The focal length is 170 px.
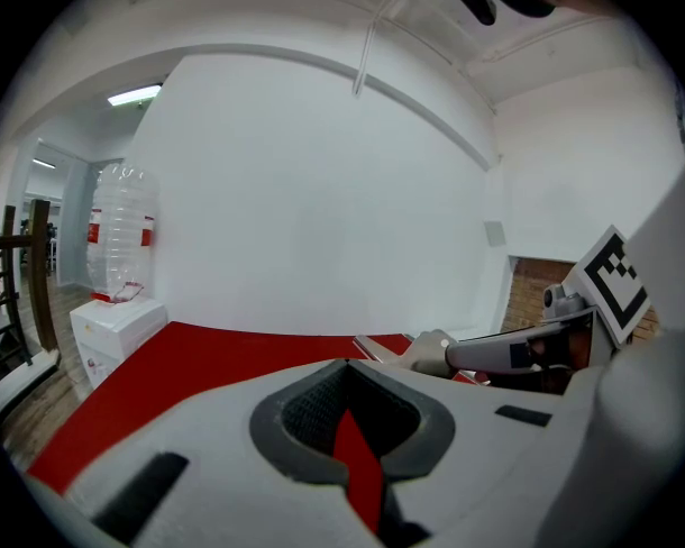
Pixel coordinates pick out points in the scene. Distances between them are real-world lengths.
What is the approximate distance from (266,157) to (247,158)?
7.8 cm

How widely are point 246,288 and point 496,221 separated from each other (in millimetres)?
1729

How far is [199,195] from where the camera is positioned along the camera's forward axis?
0.516m

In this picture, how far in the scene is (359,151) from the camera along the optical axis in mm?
709

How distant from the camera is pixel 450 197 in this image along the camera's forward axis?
37.04 inches

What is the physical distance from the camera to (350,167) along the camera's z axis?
0.706 m

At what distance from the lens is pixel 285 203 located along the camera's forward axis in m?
0.638

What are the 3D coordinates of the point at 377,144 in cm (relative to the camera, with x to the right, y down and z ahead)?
(17.7, -66.2, 73.3)

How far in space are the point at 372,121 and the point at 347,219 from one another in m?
0.570

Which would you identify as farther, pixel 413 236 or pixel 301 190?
pixel 413 236

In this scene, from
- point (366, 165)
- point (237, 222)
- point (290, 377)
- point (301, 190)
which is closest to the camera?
point (290, 377)

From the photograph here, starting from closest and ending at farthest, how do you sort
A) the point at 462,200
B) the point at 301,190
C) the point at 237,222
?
the point at 237,222
the point at 301,190
the point at 462,200

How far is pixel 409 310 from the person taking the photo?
0.919 metres

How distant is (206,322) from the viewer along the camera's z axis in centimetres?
58.0

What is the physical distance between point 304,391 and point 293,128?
89.2 cm

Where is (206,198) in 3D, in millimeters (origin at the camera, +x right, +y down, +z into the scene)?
(-531, -298, 527)

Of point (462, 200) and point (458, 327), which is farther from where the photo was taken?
point (458, 327)

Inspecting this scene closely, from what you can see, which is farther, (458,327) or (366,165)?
(458,327)

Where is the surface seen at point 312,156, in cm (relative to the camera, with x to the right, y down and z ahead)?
(-12.9, -50.7, 64.4)

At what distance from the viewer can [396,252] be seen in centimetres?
84.1

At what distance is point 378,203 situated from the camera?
2.542 feet

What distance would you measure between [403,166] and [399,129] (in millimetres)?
240

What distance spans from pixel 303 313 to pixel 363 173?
2.300 feet
